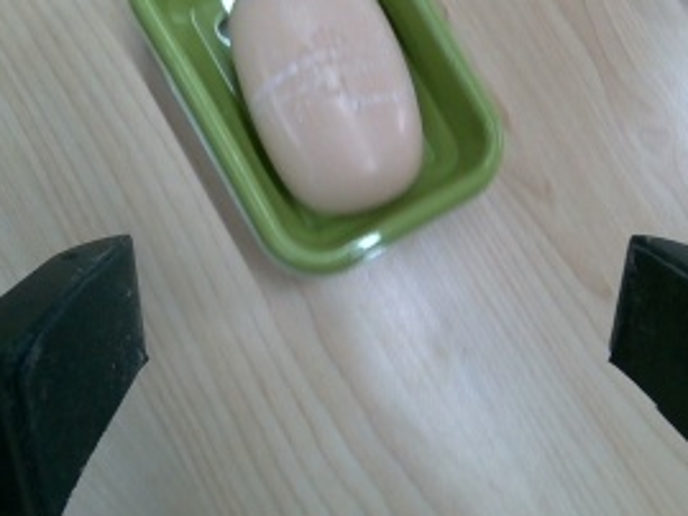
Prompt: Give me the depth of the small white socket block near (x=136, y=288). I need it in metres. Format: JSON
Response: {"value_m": null}

Prompt: Who is nearer to the camera, the dish near (x=469, y=118) or the surface at (x=633, y=62)? Format: JSON
Response: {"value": "dish near (x=469, y=118)"}

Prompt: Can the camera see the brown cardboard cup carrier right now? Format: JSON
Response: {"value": false}

